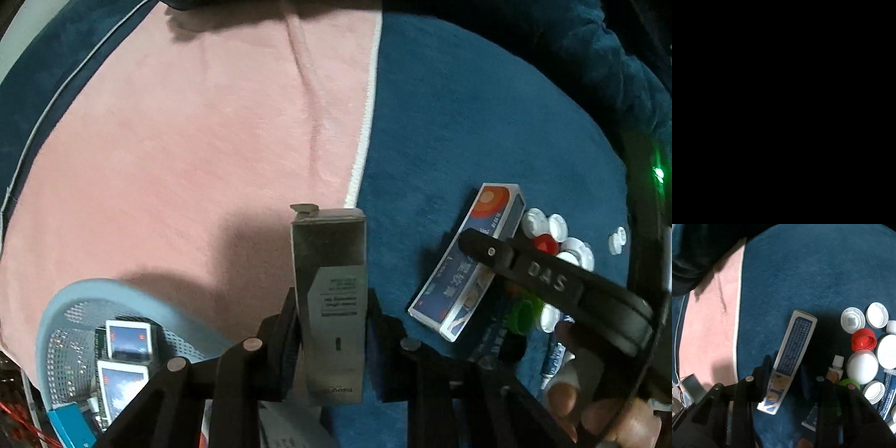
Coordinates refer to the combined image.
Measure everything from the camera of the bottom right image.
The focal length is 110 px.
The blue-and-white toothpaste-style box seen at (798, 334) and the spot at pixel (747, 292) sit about 14.3 centimetres from each other.
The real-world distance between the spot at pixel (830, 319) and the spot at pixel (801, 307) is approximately 4.2 centimetres.
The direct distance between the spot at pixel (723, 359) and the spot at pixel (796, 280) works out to 20.1 centimetres.
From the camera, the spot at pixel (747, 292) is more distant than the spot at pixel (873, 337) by 10.4 centimetres.
